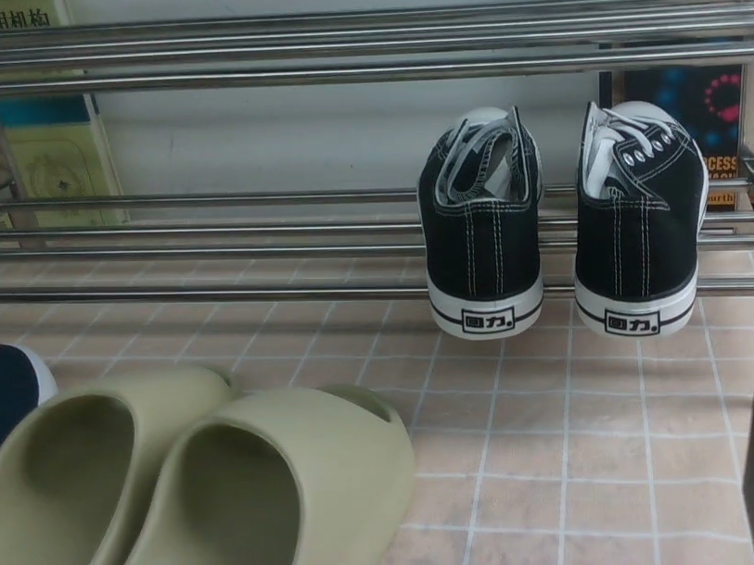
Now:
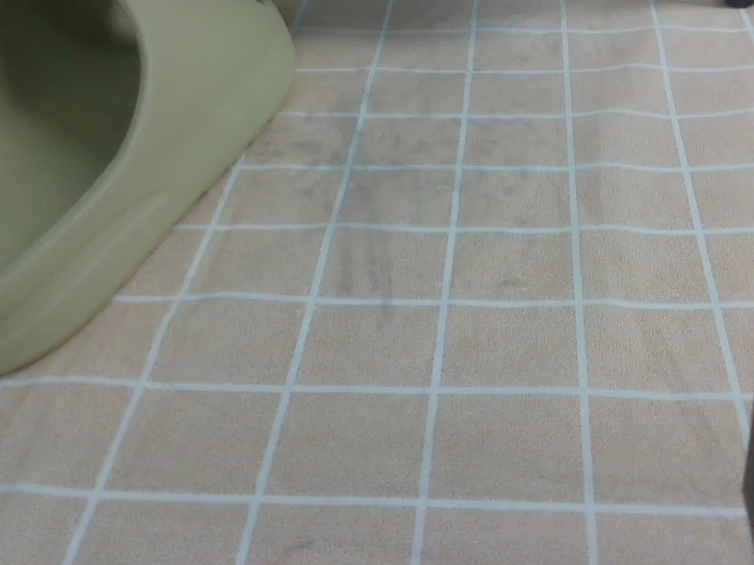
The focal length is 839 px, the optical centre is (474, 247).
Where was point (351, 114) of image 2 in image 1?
[462, 527]
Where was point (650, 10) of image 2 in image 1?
[723, 414]
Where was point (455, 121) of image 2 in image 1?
[554, 539]
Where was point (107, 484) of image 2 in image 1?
out of view
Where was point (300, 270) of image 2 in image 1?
out of view
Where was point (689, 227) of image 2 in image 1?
out of view
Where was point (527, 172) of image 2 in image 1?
out of view
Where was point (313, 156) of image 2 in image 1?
out of view
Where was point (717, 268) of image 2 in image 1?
out of view
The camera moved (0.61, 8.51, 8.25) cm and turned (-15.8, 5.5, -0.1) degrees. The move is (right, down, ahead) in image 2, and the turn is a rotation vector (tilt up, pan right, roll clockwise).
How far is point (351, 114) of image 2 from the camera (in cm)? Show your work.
Same point in image 1: (462, 527)
Lens distortion: small
With the camera's turn undone = (462, 527) rotated by (15.8, -5.5, 0.1) degrees = (383, 287)
Disparity in y = 287 − 114 = 173 px
Pixels from centre = 287 − 247 = 40 px
Depth = (focal length × move down − pixels from centre × move ahead) / disparity = (839 × 8.51 − 40 × 8.25) / 173 = (7139.89 − 330) / 173 = 6809.89 / 173 = 39.4 cm
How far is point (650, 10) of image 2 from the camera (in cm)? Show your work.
Same point in image 1: (723, 414)
Lens distortion: small
With the camera's turn undone = (723, 414) rotated by (15.8, -5.5, 0.1) degrees = (634, 179)
Disparity in y = 179 − 10 = 169 px
Pixels from centre = 179 − 247 = -68 px
Depth = (focal length × move down − pixels from centre × move ahead) / disparity = (839 × 8.51 − (-68) × 8.25) / 169 = (7139.89 − (-561)) / 169 = 7700.89 / 169 = 45.6 cm
